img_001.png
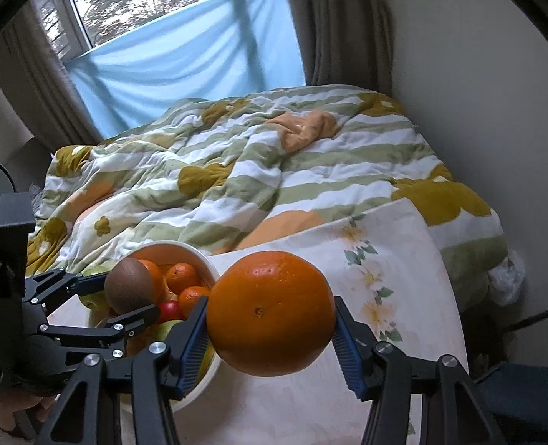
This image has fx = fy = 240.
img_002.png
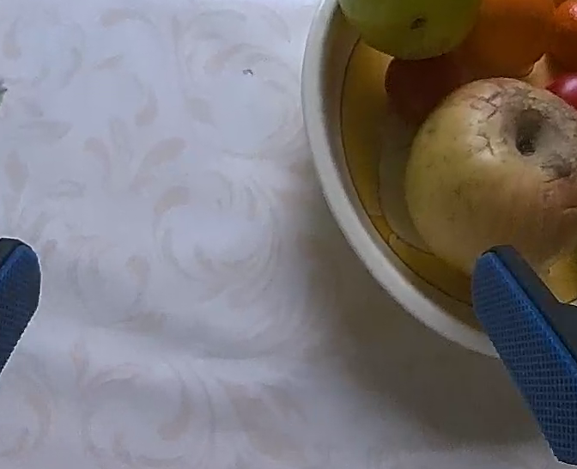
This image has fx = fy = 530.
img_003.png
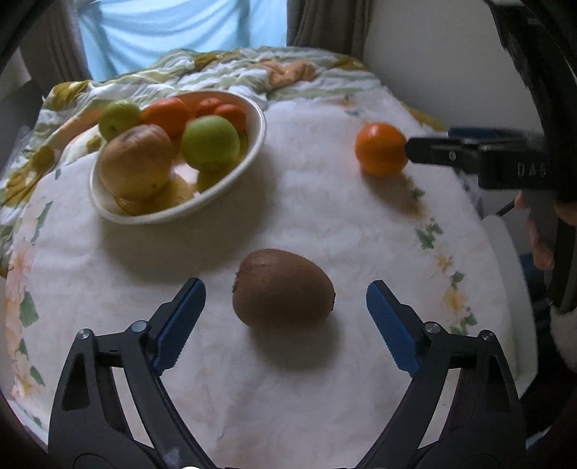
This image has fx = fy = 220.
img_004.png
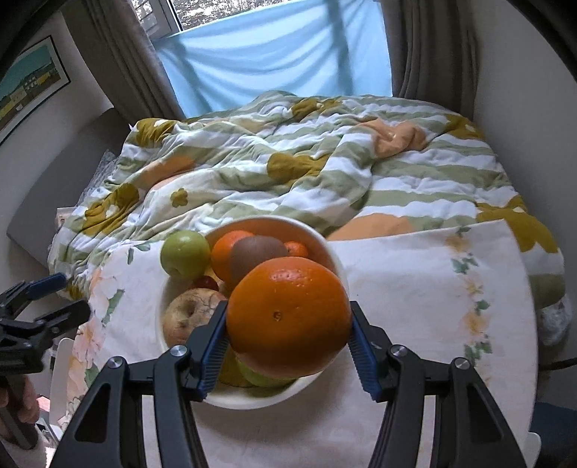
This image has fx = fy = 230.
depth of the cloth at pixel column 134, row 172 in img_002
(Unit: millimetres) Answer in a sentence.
It's roughly 202 mm from the lens.

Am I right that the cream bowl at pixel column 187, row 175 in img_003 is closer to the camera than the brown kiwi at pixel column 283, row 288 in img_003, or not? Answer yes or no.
no

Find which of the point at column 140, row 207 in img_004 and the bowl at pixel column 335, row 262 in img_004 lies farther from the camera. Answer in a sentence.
That's the point at column 140, row 207 in img_004.

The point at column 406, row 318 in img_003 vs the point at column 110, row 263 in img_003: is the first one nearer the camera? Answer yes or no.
yes

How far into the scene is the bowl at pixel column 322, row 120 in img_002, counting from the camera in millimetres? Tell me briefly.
Looks like 180 mm.

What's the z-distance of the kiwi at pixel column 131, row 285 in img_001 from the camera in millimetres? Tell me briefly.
179 mm from the camera.

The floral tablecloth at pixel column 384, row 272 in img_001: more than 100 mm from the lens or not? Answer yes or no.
yes

